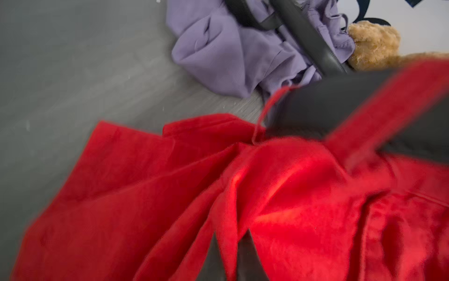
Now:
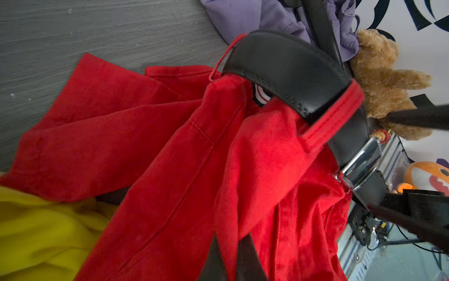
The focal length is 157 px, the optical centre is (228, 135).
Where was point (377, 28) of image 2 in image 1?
[366, 17]
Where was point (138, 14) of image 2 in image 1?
[109, 97]
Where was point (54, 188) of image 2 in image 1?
out of view
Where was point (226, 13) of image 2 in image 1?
[205, 63]
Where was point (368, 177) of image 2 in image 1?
moved
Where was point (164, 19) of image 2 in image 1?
[139, 91]
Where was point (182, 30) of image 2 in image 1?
[161, 95]
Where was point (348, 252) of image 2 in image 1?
out of view
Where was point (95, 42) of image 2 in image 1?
[62, 149]
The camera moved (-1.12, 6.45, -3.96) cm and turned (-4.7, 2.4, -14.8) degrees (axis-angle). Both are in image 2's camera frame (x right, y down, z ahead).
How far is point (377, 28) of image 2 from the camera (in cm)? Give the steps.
In image 1: (366, 17)
Lens distortion: small, but non-square pixels can throw off triangulation
Depth by eye ≈ 48.3 cm
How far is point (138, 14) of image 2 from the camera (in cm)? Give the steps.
In image 1: (109, 97)
Lens distortion: small, but non-square pixels can throw off triangulation
Depth by eye ≈ 22.9 cm
